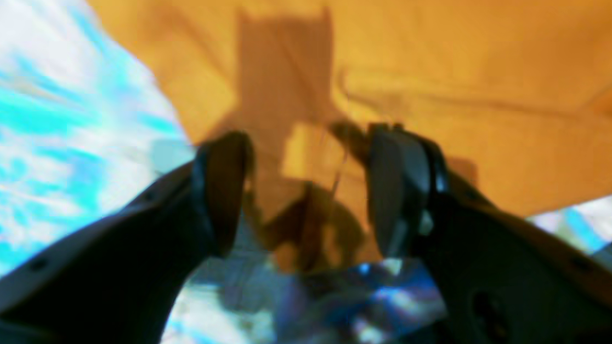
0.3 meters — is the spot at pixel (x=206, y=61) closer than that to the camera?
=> Yes
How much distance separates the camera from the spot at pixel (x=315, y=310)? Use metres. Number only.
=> 0.147
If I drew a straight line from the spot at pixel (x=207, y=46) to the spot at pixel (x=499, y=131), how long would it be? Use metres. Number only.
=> 0.124
